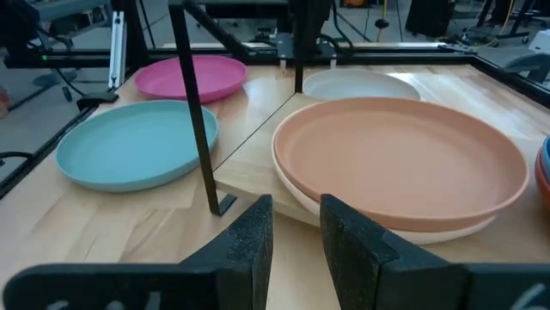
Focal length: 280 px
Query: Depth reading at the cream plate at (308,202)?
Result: 7.4 inches.
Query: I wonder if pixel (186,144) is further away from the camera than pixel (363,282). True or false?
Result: True.
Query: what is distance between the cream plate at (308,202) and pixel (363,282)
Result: 4.7 inches.
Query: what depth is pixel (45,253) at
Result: 8.7 inches.
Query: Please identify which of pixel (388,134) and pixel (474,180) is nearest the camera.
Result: Pixel (474,180).
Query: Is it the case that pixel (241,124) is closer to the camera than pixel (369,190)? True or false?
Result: False.
